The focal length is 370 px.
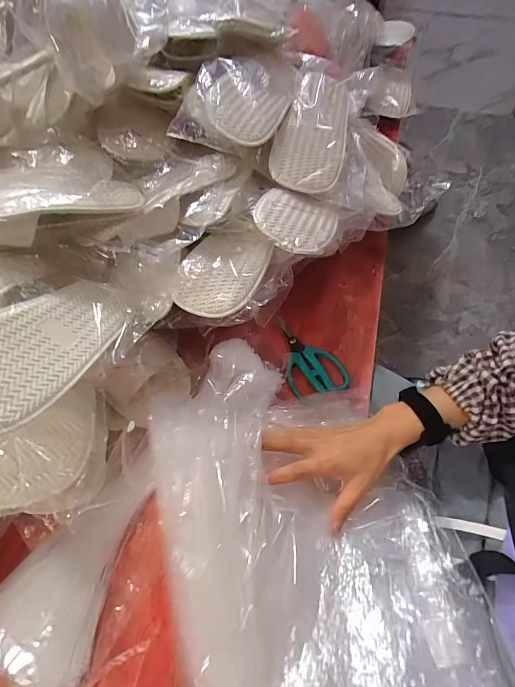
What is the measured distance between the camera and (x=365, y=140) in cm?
64.2

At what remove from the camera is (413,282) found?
1311 mm

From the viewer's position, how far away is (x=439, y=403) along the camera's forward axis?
1.387ft

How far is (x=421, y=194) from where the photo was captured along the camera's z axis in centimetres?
68.5

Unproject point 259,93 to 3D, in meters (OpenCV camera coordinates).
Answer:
(0.003, -0.337, 0.494)

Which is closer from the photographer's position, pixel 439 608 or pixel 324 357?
pixel 439 608

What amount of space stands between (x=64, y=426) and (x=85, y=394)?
0.128 ft

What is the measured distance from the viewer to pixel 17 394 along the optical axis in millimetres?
314

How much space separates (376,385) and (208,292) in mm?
285

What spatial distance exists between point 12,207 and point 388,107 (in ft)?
2.796

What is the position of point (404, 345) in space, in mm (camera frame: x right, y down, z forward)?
(481, 7, 1198)

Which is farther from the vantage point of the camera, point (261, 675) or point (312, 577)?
point (312, 577)

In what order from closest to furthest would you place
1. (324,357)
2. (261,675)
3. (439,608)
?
(261,675), (439,608), (324,357)

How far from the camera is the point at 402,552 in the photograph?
14.79 inches

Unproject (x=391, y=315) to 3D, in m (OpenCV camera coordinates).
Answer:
(0.451, -0.094, 1.236)

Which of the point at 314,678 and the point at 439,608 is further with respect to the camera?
the point at 439,608

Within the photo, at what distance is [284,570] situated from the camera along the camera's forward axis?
35.2 cm

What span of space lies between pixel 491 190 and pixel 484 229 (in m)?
0.260

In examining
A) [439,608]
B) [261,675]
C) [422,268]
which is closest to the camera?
[261,675]

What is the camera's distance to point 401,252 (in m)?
1.340

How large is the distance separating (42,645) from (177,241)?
43.5 centimetres

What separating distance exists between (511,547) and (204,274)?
0.435 meters

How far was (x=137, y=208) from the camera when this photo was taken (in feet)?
1.396
